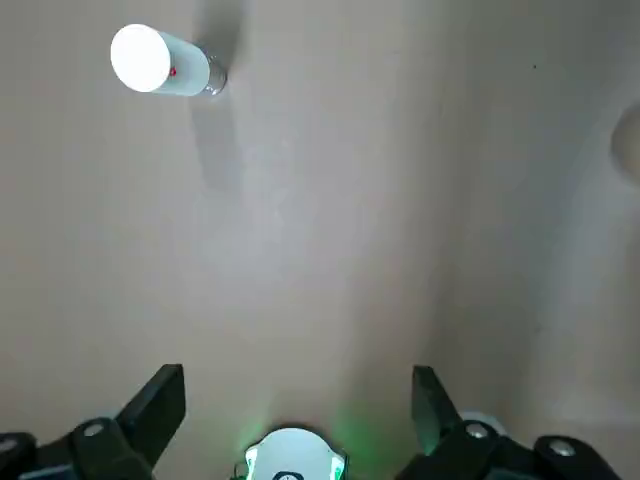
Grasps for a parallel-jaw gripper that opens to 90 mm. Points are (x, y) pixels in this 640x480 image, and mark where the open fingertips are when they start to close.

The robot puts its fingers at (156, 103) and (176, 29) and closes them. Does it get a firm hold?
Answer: Yes

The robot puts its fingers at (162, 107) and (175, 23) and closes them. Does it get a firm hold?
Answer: Yes

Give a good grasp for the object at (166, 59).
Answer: [[152, 102], [160, 19]]

